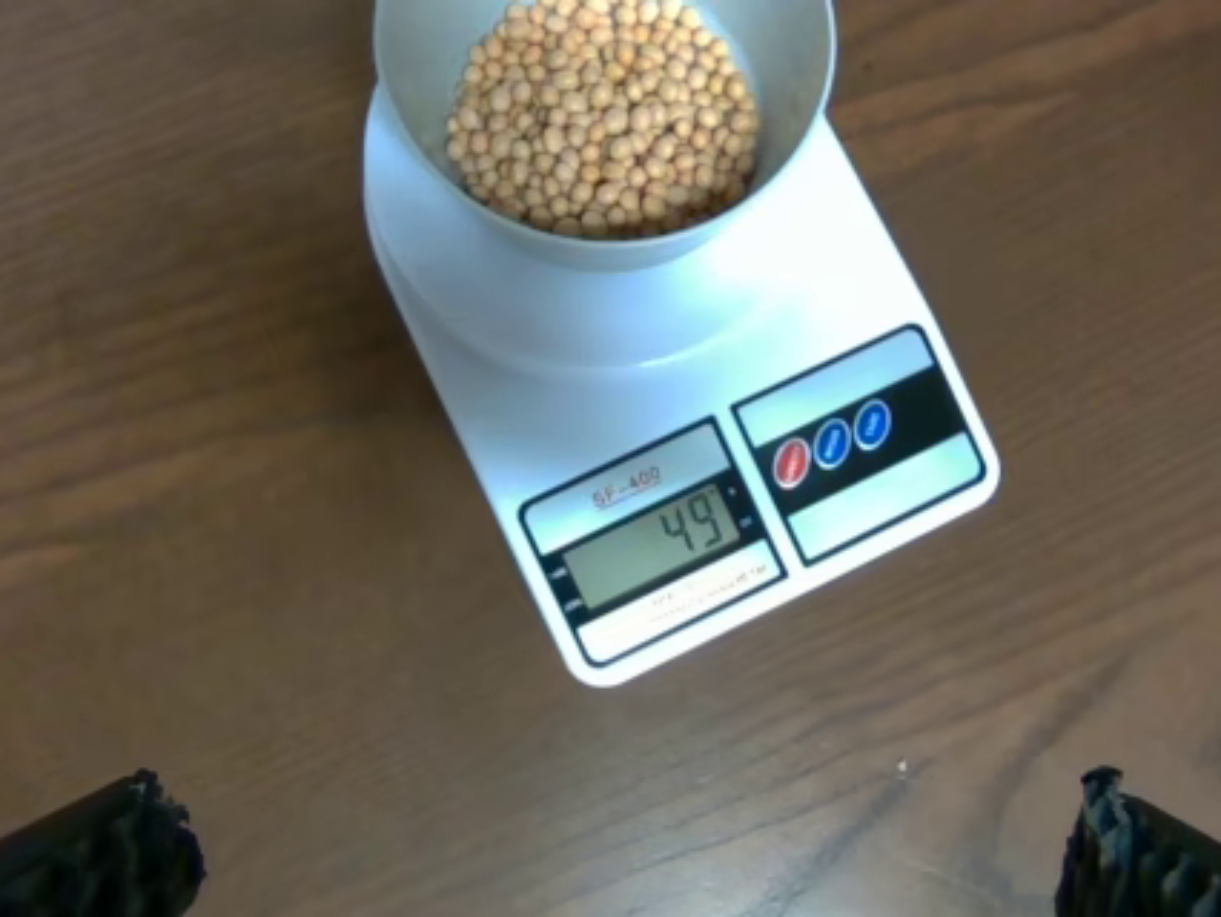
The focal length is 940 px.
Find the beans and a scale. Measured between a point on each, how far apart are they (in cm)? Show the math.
Beans: at (606, 113), depth: about 26.7 cm
Scale: at (462, 345), depth: about 28.5 cm
Offset in the image plane: about 7.8 cm
Depth offset = 28.5 - 26.7 = 1.8 cm
Straight-line distance = sqrt(offset in the image plane^2 + depth offset^2) = sqrt(7.8^2 + 1.8^2) = 8.0 cm
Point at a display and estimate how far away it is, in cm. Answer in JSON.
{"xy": [663, 531], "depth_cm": 28.6}
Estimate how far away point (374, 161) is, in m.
0.264
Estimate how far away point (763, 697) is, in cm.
29.7
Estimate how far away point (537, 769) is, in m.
0.291
